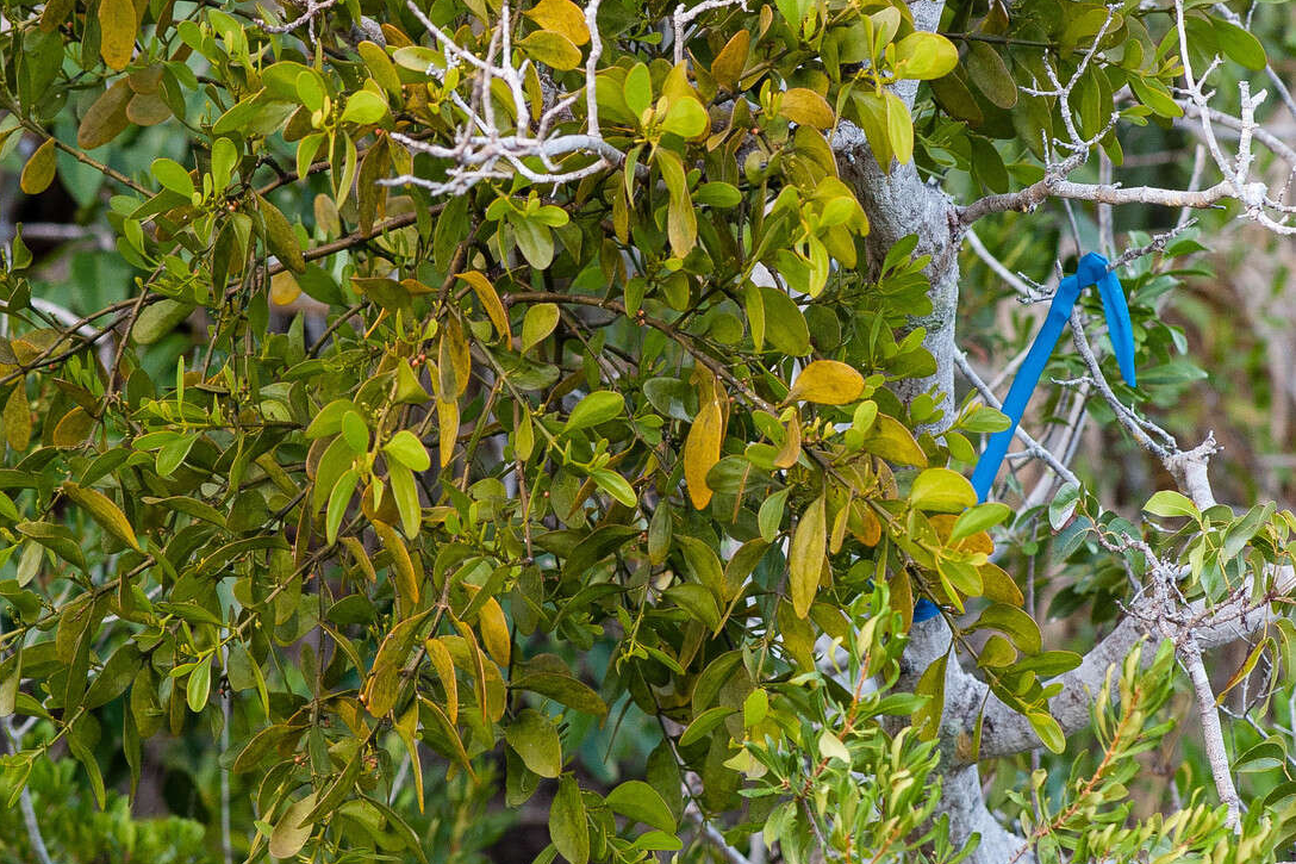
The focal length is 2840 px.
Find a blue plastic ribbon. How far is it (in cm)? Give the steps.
Location: (1041, 358)
Edge pixels: (914, 616), (1114, 266)
Span in pixels = sqrt((1114 - 914)**2 + (616 - 266)**2) = 403 px
Physical span ~ 20.0 cm
Depth = focal length * physical span / span in pixels = 2840 * 20.0 / 403 = 140.9 cm
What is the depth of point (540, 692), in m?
1.278
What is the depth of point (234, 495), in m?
1.271
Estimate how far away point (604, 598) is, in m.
1.283
